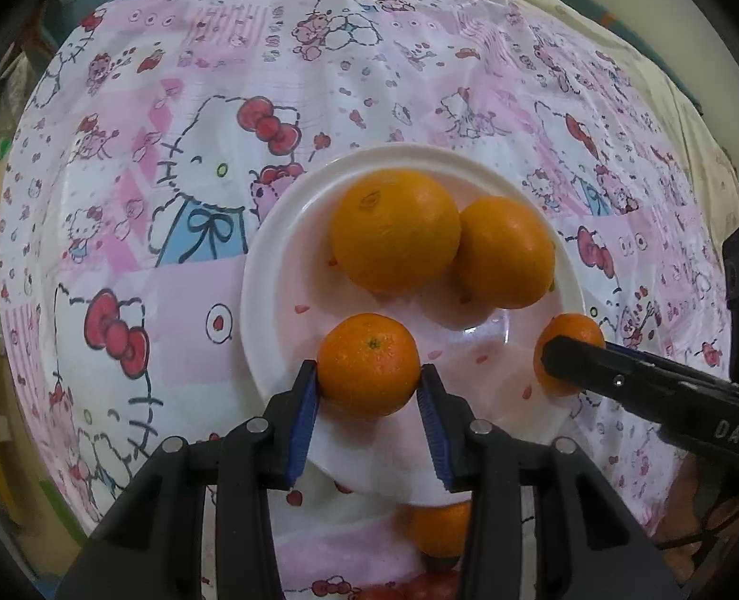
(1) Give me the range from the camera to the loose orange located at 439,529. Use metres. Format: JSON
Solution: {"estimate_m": 0.106}
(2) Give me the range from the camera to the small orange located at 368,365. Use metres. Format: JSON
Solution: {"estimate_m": 0.101}
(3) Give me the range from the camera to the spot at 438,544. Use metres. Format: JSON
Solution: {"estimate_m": 0.104}
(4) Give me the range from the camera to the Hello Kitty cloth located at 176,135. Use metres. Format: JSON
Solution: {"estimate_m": 0.139}
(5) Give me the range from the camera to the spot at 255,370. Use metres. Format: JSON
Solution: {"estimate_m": 0.112}
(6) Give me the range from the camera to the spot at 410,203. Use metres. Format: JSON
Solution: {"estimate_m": 0.117}
